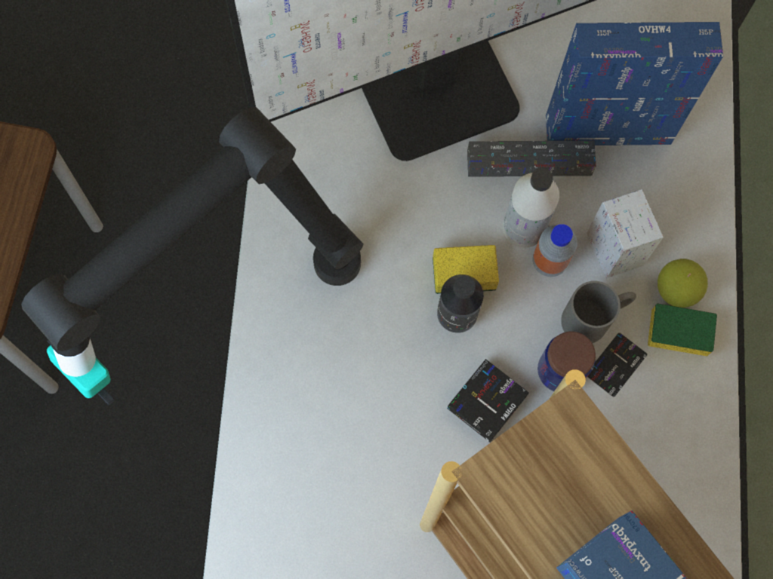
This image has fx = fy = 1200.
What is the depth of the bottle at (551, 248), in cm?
173.3
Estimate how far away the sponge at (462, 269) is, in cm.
179.0
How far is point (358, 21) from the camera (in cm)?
156.7
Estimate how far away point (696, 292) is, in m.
1.753
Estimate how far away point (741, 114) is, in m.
2.808
